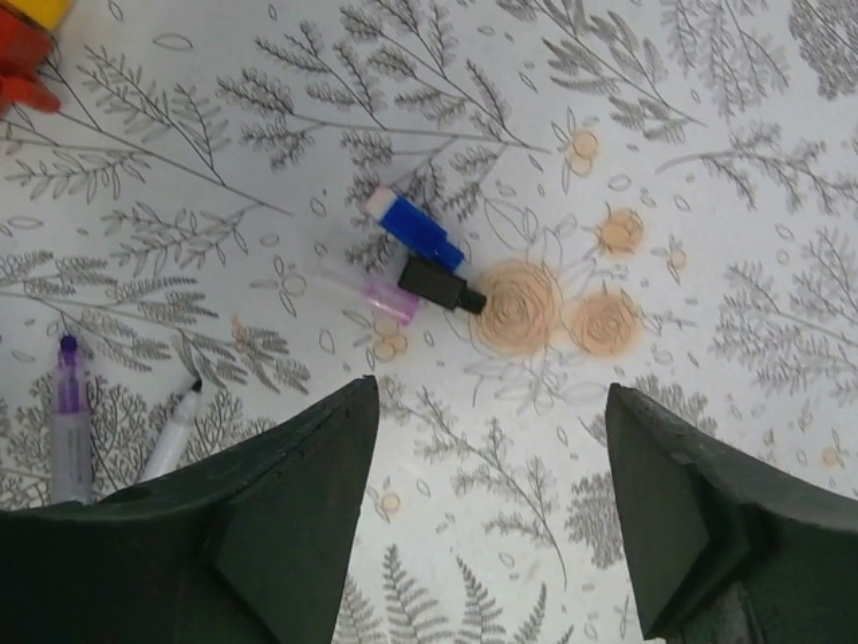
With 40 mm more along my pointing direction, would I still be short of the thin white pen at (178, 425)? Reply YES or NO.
NO
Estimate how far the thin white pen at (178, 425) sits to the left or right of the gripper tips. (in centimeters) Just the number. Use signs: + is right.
-11.0
